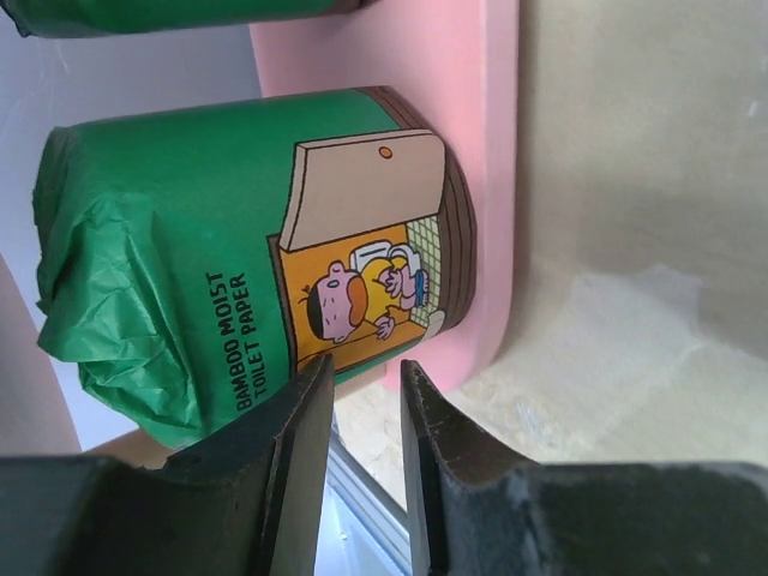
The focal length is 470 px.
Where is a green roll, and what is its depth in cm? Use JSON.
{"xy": [233, 243], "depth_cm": 12.0}
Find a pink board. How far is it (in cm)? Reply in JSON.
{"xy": [447, 53], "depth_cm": 15.2}
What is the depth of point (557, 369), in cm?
19.6
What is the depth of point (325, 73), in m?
0.22
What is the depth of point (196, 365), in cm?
11.9
